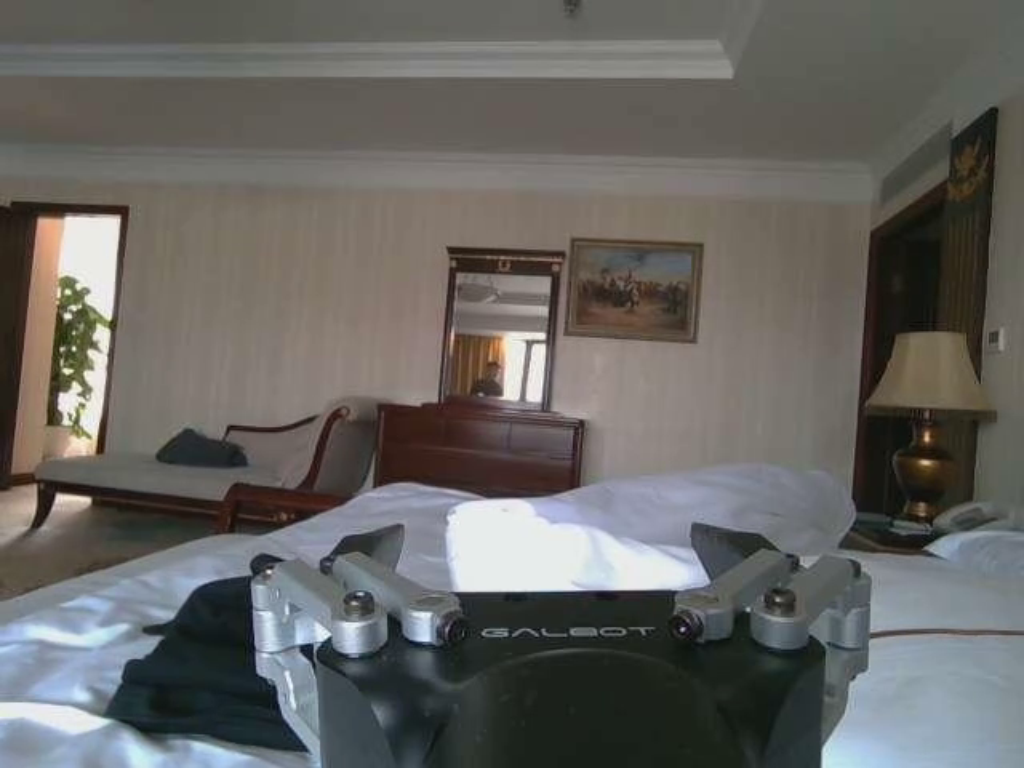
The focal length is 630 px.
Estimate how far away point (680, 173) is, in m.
3.653
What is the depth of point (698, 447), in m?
3.584
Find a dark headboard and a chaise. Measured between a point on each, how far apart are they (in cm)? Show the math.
Dark headboard: pixel (482, 448), depth ≈ 333.8 cm
Chaise: pixel (311, 463), depth ≈ 321.0 cm
Offset across the image ≈ 86.6 cm
Depth offset = 333.8 − 321.0 = 12.8 cm
Total distance = √(offset across the image² + depth offset²) = √(86.6² + 12.8²) = 87.5 cm
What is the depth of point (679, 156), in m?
3.574
